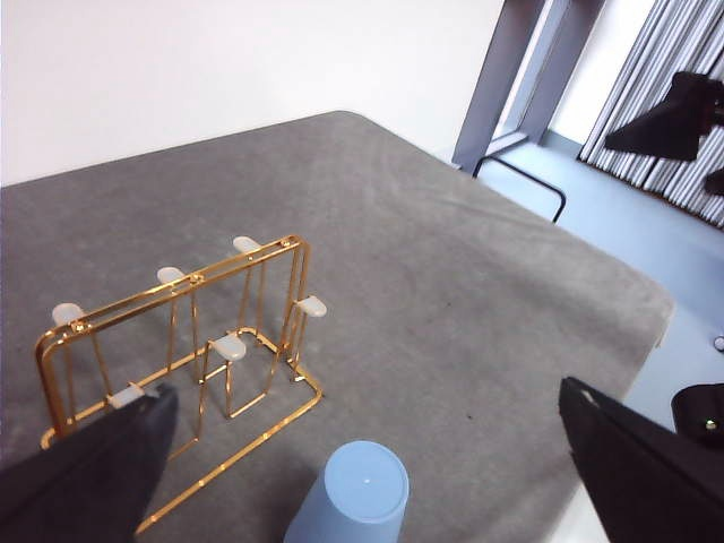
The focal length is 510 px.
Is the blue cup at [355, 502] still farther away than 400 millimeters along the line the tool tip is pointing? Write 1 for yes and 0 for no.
0
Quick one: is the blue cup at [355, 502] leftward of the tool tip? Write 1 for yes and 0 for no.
1
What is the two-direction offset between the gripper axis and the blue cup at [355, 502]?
left: 11 millimeters; down: 192 millimeters
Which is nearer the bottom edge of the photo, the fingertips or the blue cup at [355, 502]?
the blue cup at [355, 502]
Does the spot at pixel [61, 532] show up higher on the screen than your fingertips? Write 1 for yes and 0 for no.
0
